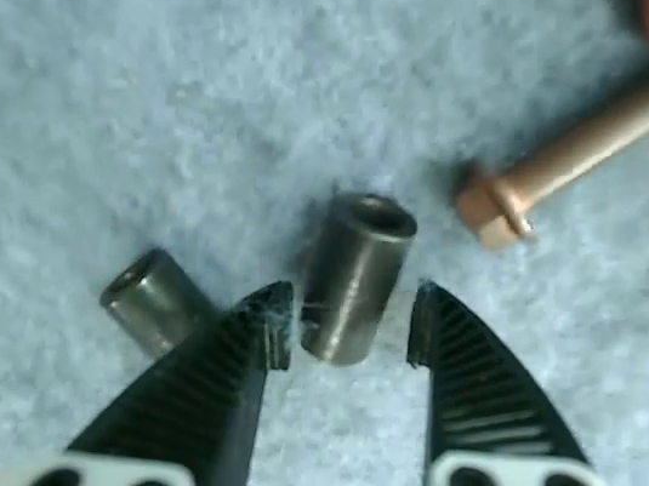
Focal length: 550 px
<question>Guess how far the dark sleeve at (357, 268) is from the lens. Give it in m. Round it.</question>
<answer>0.11 m</answer>
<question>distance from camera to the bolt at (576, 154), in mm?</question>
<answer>102 mm</answer>
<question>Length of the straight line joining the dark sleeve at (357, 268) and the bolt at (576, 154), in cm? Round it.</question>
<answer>5 cm</answer>
